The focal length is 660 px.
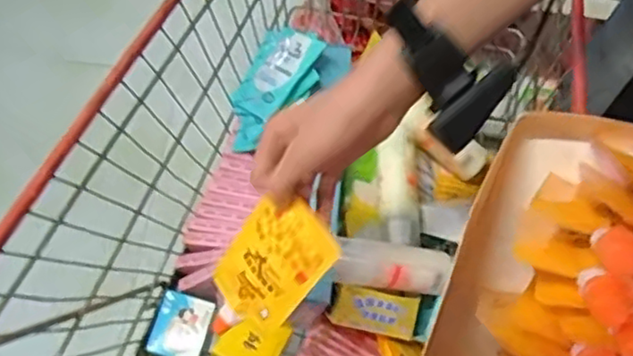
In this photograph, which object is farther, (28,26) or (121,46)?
(121,46)

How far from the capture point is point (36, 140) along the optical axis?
6.737ft

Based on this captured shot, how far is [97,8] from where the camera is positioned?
81.67 inches

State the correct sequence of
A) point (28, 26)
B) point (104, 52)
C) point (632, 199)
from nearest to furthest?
point (632, 199), point (28, 26), point (104, 52)

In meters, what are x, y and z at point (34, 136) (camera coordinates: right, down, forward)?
(-0.869, -0.128, 2.049)

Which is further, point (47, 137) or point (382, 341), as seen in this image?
point (47, 137)

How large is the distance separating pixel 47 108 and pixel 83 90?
0.471ft

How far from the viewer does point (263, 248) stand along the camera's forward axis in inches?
19.51

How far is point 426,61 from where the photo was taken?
43.8cm

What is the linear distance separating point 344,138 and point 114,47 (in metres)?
1.933

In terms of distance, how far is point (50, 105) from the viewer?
2.053 metres

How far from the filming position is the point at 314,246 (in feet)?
1.548

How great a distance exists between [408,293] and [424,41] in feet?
1.082

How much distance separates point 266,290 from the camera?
49.6 centimetres

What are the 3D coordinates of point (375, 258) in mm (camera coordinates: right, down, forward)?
(58, 78, 647)

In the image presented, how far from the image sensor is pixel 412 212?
0.746 m

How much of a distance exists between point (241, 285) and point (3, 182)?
5.804 feet

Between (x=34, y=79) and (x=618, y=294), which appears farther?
(x=34, y=79)

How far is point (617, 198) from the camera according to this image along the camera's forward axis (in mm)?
276

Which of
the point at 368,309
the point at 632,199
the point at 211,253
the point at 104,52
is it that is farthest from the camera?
the point at 104,52

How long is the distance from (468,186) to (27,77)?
1.593 m

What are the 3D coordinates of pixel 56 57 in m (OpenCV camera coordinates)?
(-0.791, -0.366, 2.024)

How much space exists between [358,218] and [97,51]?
1.653 m
